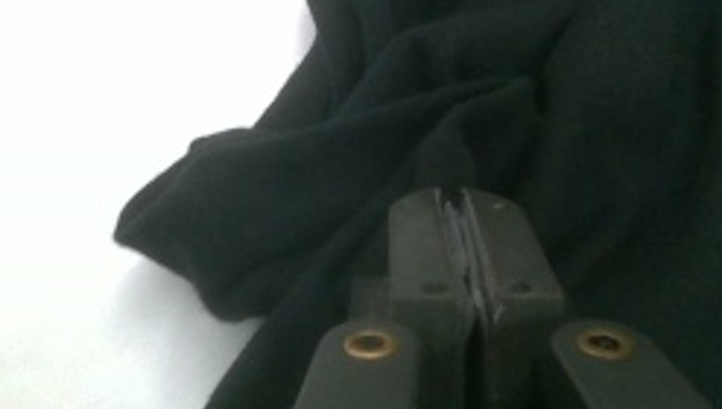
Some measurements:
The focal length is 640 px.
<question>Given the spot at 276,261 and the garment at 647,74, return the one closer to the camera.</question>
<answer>spot at 276,261</answer>
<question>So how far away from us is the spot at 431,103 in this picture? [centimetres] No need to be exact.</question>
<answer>13</answer>
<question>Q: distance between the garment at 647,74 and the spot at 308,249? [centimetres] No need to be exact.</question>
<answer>9</answer>
